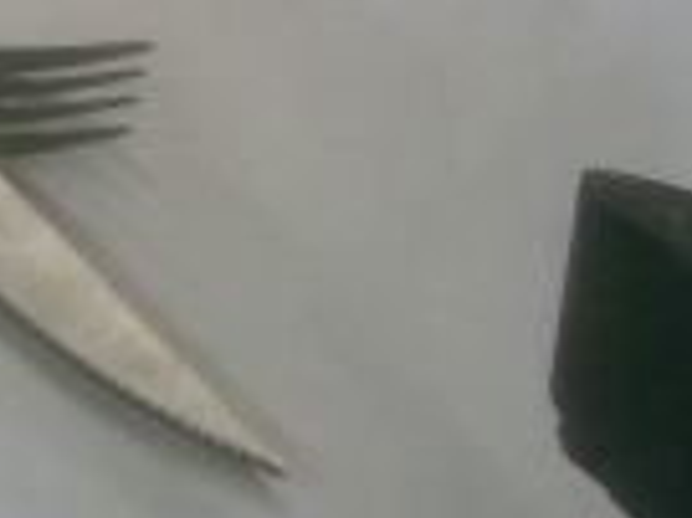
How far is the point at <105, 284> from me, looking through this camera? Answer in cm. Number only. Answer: 19.1
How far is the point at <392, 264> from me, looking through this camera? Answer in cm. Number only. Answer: 20.7
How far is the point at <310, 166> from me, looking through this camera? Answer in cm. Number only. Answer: 21.0
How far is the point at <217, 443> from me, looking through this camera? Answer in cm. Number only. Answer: 18.6
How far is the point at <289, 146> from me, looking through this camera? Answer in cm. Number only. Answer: 21.1
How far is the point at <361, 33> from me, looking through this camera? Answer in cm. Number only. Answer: 22.1
